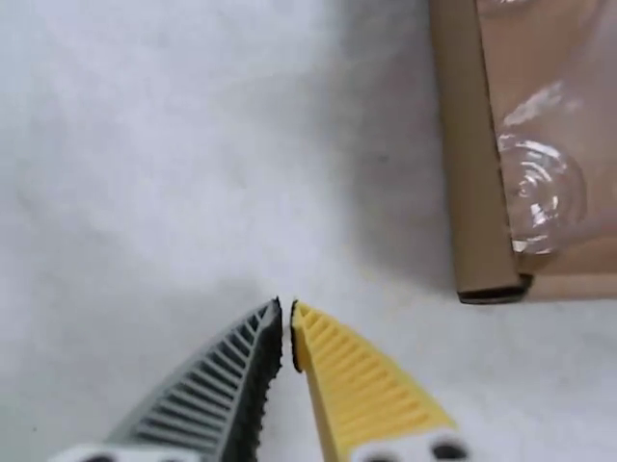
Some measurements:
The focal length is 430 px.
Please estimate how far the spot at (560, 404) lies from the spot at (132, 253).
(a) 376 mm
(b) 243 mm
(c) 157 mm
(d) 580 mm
(c) 157 mm
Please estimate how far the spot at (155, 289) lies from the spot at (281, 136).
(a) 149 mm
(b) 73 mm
(b) 73 mm
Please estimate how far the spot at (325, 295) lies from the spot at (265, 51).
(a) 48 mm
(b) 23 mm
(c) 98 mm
(c) 98 mm
